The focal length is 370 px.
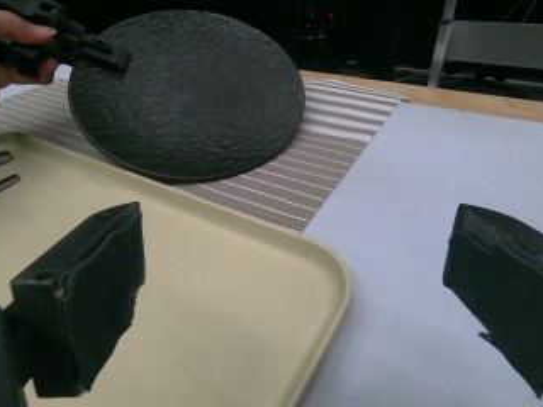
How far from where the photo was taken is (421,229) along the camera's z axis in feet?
0.77

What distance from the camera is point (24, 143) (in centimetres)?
34.4

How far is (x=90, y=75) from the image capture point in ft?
1.08

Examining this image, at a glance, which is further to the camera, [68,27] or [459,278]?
[68,27]

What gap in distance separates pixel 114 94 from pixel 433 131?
0.941 feet

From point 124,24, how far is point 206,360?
0.33m

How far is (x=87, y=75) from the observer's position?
1.075 ft

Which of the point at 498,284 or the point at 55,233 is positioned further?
the point at 55,233

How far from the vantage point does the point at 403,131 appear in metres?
0.33

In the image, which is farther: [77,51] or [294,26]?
[294,26]

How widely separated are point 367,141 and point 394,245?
0.12 m

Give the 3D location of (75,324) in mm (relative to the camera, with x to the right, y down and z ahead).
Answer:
(-34, 21, 62)

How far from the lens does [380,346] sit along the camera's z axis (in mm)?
175

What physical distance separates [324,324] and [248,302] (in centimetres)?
4.1

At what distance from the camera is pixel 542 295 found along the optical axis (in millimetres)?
68

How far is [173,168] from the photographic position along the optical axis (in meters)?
0.29

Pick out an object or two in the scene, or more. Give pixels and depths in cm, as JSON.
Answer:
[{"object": "plate", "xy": [187, 90], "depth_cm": 34.1}]

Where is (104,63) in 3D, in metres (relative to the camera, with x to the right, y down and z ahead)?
(-0.153, -0.128, 0.329)
